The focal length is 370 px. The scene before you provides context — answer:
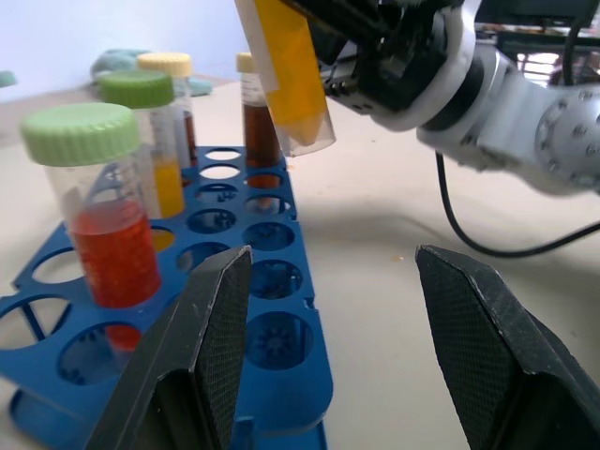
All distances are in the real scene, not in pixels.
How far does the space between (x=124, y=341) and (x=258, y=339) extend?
55mm

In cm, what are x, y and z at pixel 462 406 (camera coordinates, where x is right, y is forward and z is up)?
(3.5, 7.7, -3.8)

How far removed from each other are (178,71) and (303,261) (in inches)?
5.91

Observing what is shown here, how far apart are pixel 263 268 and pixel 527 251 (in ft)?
0.630

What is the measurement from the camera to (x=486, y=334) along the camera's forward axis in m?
0.066

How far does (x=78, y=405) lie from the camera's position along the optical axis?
11.3 centimetres

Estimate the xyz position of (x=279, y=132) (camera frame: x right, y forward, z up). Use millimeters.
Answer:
(-9, 176, 46)

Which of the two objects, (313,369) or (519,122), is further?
(519,122)

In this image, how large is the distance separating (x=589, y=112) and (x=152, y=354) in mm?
234

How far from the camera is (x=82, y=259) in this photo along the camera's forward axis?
0.138m

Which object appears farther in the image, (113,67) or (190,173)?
(113,67)

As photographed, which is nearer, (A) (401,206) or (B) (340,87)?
(B) (340,87)

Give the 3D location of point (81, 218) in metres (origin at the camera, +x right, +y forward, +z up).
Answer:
(-0.076, 0.128, 0.003)

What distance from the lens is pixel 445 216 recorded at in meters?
0.303

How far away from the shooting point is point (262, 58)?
0.494 ft

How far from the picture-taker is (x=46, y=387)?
4.65 inches

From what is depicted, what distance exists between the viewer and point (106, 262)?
138 millimetres

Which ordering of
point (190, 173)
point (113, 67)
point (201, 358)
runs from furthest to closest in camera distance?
point (113, 67), point (190, 173), point (201, 358)

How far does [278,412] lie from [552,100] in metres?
0.212

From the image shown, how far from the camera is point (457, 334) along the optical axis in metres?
0.079

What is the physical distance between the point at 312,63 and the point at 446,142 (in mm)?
98

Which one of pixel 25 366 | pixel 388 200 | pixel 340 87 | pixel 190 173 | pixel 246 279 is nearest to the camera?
pixel 246 279

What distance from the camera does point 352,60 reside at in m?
0.172
